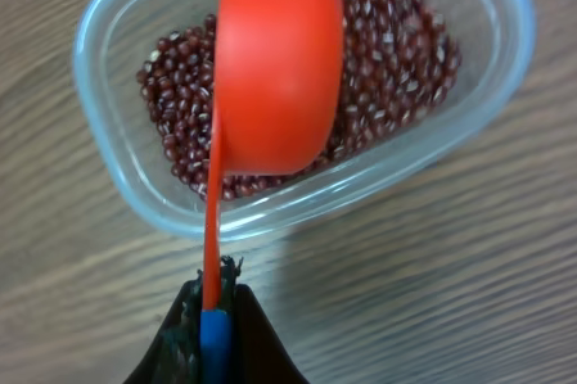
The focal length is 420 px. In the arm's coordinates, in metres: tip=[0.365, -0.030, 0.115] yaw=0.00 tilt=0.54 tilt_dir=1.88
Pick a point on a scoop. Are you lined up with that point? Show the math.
Scoop: pixel (278, 45)
Spot straight below the gripper: (271, 236)
Error right in the image ≈ 0.012 m
Error up in the image ≈ 0.057 m
Image right, in the arm's axes = (cos(yaw), sin(yaw)) = (cos(0.00), sin(0.00)) = (1.000, 0.000)
Image up, in the arm's axes = (-sin(yaw), cos(yaw)) = (0.000, 1.000)
Move = error right × image right + error up × image up = 0.012 × (1.000, 0.000) + 0.057 × (0.000, 1.000) = (0.012, 0.057) m
Goal = tip + move = (0.365, -0.030) + (0.012, 0.057) = (0.377, 0.027) m
Length of the move = √(0.012² + 0.057²) = 0.058 m
Lined up (within 0.02 m)? 0.058 ≥ 0.02, so no
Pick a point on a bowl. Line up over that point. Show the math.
Bowl: pixel (476, 0)
Spot straight below the gripper: (271, 236)
Error right in the image ≈ 0.079 m
Error up in the image ≈ 0.094 m
Image right, in the arm's axes = (cos(yaw), sin(yaw)) = (cos(0.00), sin(0.00)) = (1.000, 0.000)
Image up, in the arm's axes = (-sin(yaw), cos(yaw)) = (0.000, 1.000)
Move = error right × image right + error up × image up = 0.079 × (1.000, 0.000) + 0.094 × (0.000, 1.000) = (0.079, 0.094) m
Goal = tip + move = (0.365, -0.030) + (0.079, 0.094) = (0.444, 0.064) m
Length of the move = √(0.079² + 0.094²) = 0.123 m
Lined up before moving (within 0.02 m)? 0.123 ≥ 0.02, so no
